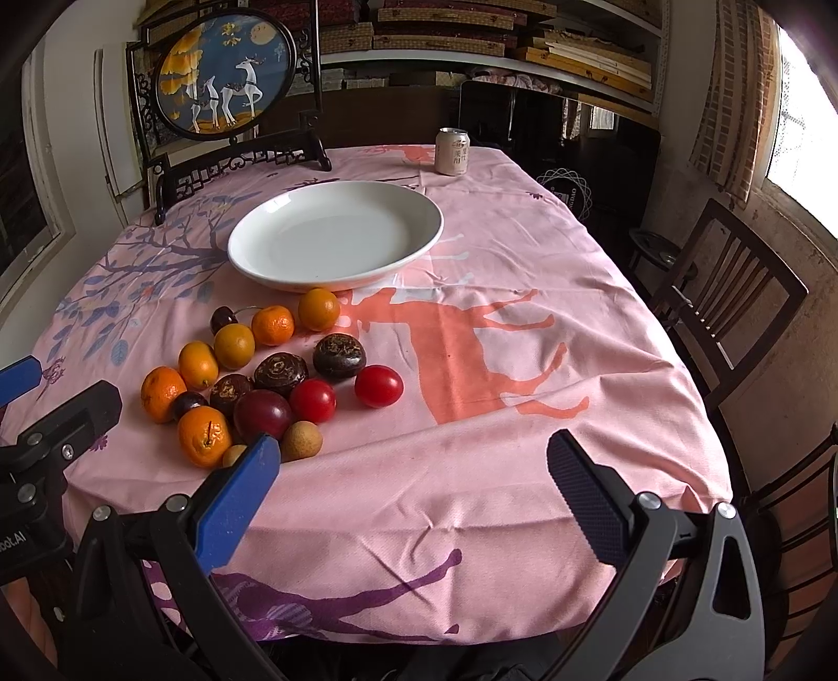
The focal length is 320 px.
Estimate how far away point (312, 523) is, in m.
0.155
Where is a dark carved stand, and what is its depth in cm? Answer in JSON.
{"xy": [298, 145], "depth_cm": 58.4}
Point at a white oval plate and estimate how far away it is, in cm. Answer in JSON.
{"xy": [330, 235], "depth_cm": 37.7}
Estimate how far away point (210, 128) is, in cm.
45.0
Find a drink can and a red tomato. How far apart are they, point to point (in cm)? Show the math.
Drink can: at (452, 140), depth ≈ 51.3 cm
Red tomato: at (379, 386), depth ≈ 21.5 cm
Difference across the image ≈ 41.5 cm
Depth difference = 51.3 - 21.5 = 29.8 cm
Distance = √(difference across the image² + depth difference²) = √(41.5² + 29.8²) = 51.1 cm
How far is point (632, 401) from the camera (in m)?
0.216
